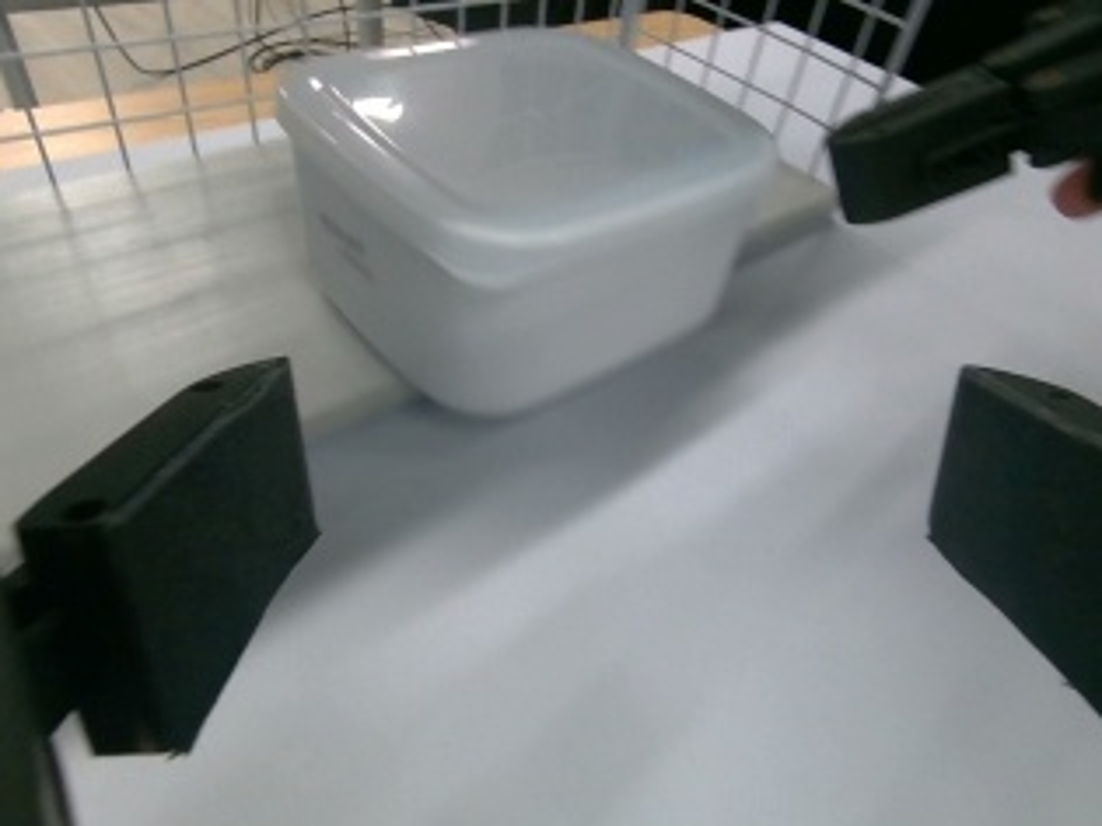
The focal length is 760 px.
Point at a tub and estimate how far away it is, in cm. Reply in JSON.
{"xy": [530, 194], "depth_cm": 18.7}
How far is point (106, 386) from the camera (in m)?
0.21
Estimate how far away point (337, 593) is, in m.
0.19
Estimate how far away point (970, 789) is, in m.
0.18
